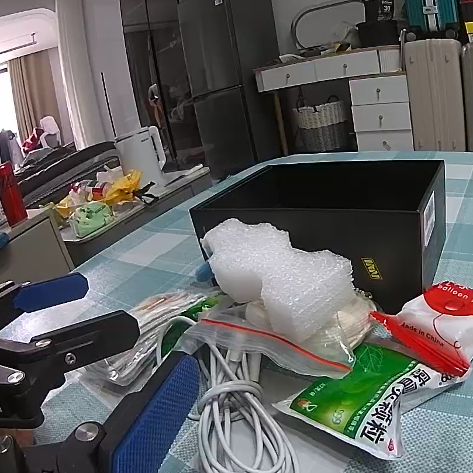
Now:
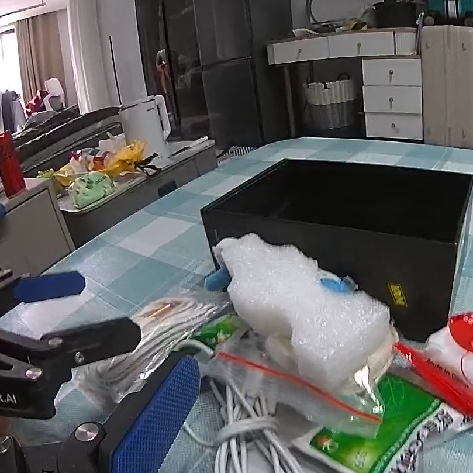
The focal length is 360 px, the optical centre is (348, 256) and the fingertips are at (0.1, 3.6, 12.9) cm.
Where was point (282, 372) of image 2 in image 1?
[257, 330]
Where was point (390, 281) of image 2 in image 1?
[364, 256]
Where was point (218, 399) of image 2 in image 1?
[204, 372]
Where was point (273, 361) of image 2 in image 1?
[251, 324]
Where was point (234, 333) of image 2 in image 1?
[217, 305]
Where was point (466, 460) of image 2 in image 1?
[447, 417]
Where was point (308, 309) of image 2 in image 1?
[278, 269]
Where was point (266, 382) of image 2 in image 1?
[246, 345]
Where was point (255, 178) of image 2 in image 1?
[240, 182]
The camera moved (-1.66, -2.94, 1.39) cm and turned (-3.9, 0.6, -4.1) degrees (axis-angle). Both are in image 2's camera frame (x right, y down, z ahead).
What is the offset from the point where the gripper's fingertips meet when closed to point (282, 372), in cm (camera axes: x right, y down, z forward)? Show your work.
Match in image 1: (257, 330)
Lens distortion: small
Without the rotation = (257, 330) rotated by (3.9, -0.6, 4.1) degrees = (250, 298)
Disparity in y = 298 − 372 = -74 px
Pixels from centre = 298 − 256 = 42 px
Depth = (focal length × move down − pixels from centre × move ahead) ÷ disparity = (360 × (-2.94) − 42 × 1.39) ÷ (-74) = (-1058.4 − 58.38) ÷ (-74) = -1116.78 ÷ (-74) = 15.1 cm
Right of the camera ≈ -2.9 cm
Down from the camera ≈ 5.1 cm
Offset = (right, down, depth) − fingertips = (-2.9, 5.1, 15.1) − (0.1, 3.6, 12.9) = (-3.0, 1.5, 2.2) cm
Would closing now pinch that exact spot? no
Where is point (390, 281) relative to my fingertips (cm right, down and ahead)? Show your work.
Match in image 1: (364, 256)
Lens distortion: small
Without the rotation = (364, 256) rotated by (3.9, -0.6, 4.1) degrees = (361, 232)
Disparity in y = 232 − 281 = -49 px
Pixels from centre = 232 − 256 = -24 px
Depth = (focal length × move down − pixels from centre × move ahead) ÷ disparity = (360 × (-2.94) − (-24) × 1.39) ÷ (-49) = (-1058.4 − (-33.36)) ÷ (-49) = -1025.04 ÷ (-49) = 20.9 cm
Right of the camera = (x − centre x) × depth ÷ focal length = (390 − 348) × 20.9 ÷ 360 = 2.4 cm
Down from the camera = (y − centre y) × depth ÷ focal length = (281 − 256) × 20.9 ÷ 360 = 1.5 cm
Offset = (right, down, depth) − fingertips = (2.4, 1.5, 20.9) − (0.1, 3.6, 12.9) = (2.3, -2.1, 8.0) cm
Would closing now pinch that exact spot? no
